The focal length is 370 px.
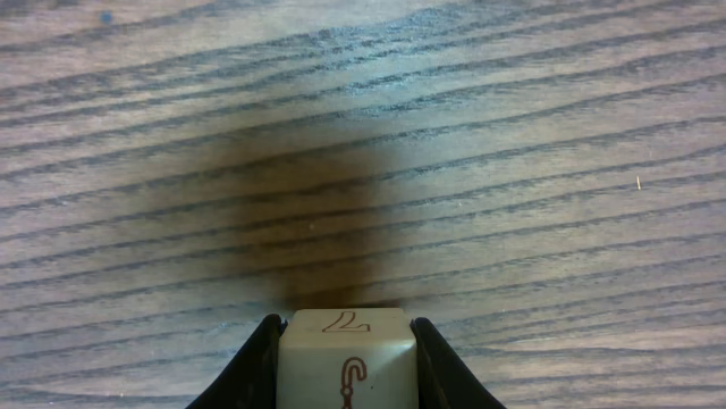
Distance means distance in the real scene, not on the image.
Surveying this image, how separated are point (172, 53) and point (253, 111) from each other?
0.085 feet

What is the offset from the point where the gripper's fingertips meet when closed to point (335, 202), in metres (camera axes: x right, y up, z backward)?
(-0.007, 0.035, -0.012)

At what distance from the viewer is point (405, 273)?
0.110m

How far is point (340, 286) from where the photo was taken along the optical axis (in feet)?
0.359

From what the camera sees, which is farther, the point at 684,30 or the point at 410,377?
the point at 684,30

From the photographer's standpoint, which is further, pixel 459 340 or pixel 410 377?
pixel 459 340

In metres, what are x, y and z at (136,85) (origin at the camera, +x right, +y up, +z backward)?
(-0.060, 0.031, -0.098)

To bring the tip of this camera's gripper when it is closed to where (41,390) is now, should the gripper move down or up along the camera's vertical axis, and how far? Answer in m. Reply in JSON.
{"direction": "down", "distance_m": 0.020}

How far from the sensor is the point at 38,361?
105 millimetres

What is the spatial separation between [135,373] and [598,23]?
17.0cm

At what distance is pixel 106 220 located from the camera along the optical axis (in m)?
0.102

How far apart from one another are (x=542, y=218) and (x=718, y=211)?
5.8 cm

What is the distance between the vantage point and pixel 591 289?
0.116 m

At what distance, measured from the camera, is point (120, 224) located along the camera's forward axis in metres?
0.102

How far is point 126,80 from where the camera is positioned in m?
0.098

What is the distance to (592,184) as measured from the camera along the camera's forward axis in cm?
11.1

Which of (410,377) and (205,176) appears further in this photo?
(205,176)

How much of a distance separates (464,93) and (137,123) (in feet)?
0.299

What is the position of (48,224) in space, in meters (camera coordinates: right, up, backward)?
(-0.086, -0.006, -0.101)

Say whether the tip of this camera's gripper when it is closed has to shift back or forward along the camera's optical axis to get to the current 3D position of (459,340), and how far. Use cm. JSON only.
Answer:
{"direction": "forward", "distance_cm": 2.0}

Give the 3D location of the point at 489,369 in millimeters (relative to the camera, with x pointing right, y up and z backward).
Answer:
(41, -53, -117)

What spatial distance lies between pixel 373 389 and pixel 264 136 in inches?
2.74

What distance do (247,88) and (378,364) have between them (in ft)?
0.255

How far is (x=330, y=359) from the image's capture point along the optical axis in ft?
0.257

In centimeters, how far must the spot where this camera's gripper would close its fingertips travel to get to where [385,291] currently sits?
2.0
